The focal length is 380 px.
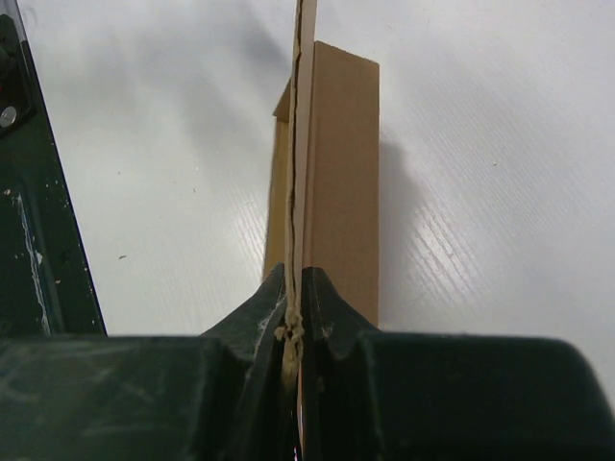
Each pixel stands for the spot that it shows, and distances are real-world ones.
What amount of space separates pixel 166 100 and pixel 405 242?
298 millimetres

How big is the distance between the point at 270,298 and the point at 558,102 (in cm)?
29.2

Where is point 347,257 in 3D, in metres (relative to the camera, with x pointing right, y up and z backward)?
(0.023, -0.016, -0.205)

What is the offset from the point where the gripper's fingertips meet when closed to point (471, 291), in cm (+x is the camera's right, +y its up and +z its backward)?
(12.3, -2.8, -12.4)

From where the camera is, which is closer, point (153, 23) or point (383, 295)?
point (383, 295)

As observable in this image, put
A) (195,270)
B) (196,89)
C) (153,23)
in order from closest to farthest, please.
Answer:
(195,270), (196,89), (153,23)

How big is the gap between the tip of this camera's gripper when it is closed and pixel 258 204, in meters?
0.20

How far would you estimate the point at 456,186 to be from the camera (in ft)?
0.96

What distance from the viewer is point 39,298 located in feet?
1.33

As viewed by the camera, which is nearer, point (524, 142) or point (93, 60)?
point (524, 142)

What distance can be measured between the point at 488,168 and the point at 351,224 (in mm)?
145

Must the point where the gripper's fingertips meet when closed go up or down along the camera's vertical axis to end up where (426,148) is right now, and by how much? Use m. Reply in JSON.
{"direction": "up", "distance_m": 0.083}

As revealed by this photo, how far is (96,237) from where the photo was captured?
39.9cm

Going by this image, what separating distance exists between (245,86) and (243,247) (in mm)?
165

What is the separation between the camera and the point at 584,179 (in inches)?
10.45

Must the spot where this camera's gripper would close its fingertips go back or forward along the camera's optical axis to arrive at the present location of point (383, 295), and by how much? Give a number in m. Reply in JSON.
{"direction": "forward", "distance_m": 0.143}

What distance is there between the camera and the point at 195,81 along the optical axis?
0.40m

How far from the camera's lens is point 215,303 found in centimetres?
33.7

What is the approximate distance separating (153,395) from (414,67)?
0.35m

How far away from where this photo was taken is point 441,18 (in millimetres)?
328

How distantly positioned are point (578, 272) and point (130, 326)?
14.80 inches

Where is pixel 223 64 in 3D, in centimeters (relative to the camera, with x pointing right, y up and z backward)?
(-8.6, 17.2, -39.6)

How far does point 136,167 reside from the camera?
1.322 ft

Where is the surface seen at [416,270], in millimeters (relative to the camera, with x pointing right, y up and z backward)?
(85, -33, -289)

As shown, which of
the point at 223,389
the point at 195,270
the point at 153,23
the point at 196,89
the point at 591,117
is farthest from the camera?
the point at 153,23

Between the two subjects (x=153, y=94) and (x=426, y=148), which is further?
(x=153, y=94)

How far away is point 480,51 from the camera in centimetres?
31.0
